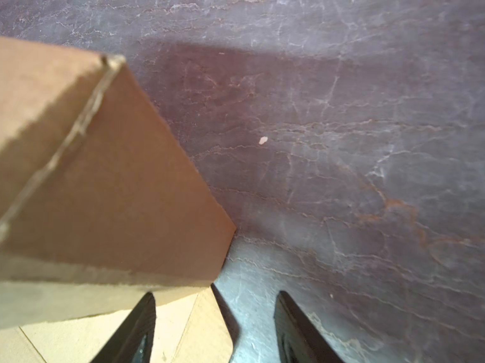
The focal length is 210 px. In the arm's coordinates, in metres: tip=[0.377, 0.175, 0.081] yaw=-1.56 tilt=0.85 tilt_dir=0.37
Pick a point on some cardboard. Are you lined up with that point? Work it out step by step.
Cardboard: at (52, 350)
Going straight down, the gripper lands at: (243, 286)
Gap right in the image ≈ -0.185 m
Gap up in the image ≈ -0.058 m
Image right, in the arm's axes = (cos(yaw), sin(yaw)) = (cos(-1.56), sin(-1.56)) = (0.011, -1.000)
Image up, in the arm's axes = (-sin(yaw), cos(yaw)) = (1.000, 0.011)
Move = gap right × image right + gap up × image up = -0.185 × (0.011, -1.000) + (-0.058) × (1.000, 0.011) = (-0.060, 0.184) m
Goal = tip + move = (0.377, 0.175) + (-0.060, 0.184) = (0.317, 0.359) m
Distance to move = √((-0.060)² + 0.184²) = 0.194 m
Lined up (within 0.02 m)? 0.194 ≥ 0.02, so no
